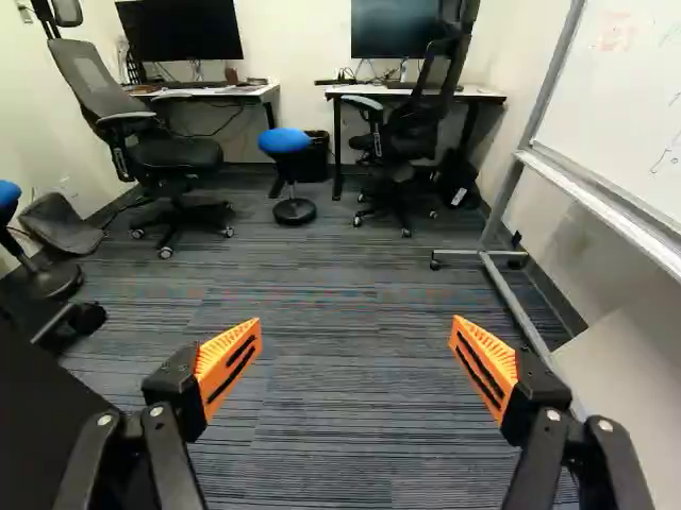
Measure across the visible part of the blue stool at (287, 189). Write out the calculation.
True size ≈ 60.6 cm
Edge pixels: (284, 129), (290, 224)
Apparent size = √((290 - 284)² + (224 - 129)²) = 95 px
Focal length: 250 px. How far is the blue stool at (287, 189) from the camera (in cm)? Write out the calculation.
Depth = focal length · true size / apparent size = 250 · 60.6 / 95 = 159.5 cm
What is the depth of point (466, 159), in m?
2.07
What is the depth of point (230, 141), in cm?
243.0
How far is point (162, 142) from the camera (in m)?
1.51
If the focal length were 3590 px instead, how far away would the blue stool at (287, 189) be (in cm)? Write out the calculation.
Depth = focal length · true size / apparent size = 3590 · 60.6 / 95 = 2290.0 cm
